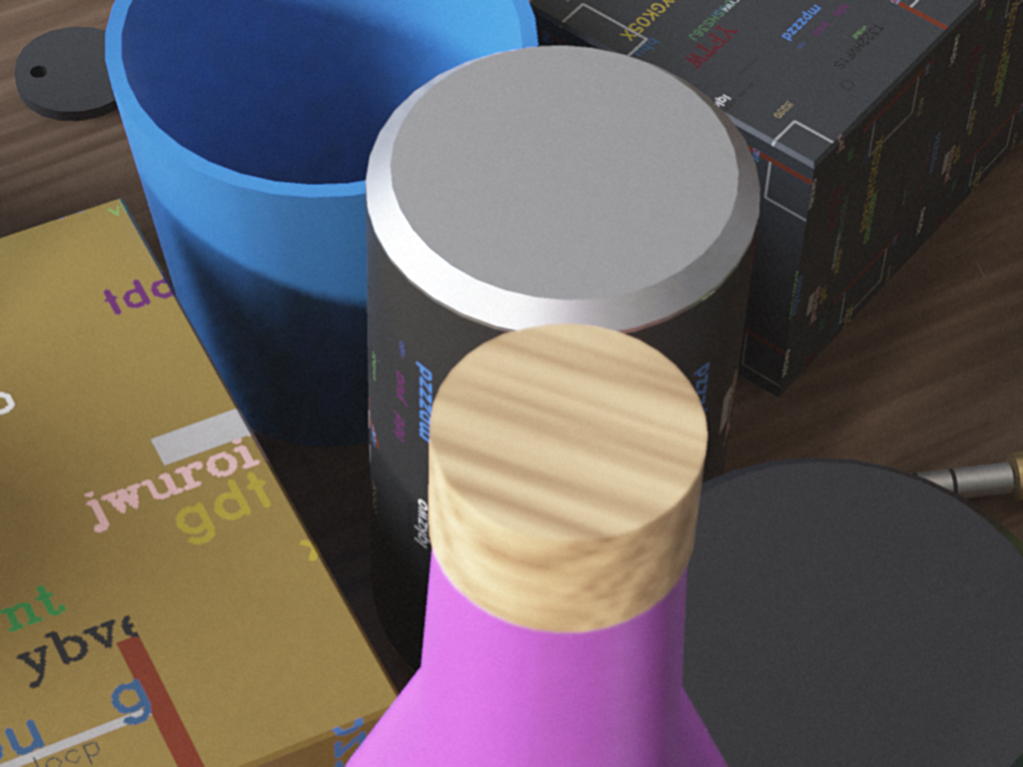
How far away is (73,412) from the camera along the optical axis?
52.7 centimetres

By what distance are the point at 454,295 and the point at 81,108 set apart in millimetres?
210

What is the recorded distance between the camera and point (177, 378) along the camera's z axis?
53.2 cm

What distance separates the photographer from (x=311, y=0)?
602mm

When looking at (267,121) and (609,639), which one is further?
(267,121)

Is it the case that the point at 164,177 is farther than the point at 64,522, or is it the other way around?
the point at 164,177

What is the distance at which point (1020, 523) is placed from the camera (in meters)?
0.606

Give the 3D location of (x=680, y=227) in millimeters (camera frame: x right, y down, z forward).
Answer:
(28, -26, 490)

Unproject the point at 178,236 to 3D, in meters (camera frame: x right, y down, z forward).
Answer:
(-0.063, -0.028, 0.569)

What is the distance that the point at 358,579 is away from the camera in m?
0.593

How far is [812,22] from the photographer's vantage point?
594mm

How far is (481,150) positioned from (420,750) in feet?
0.526

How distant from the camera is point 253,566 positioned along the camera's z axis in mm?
507

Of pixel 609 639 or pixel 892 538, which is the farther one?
pixel 892 538

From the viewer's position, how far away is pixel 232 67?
1.985 ft

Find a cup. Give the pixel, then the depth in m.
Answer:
(283, 124), 0.621 m

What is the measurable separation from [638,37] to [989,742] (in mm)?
196

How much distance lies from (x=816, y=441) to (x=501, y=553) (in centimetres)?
30.6
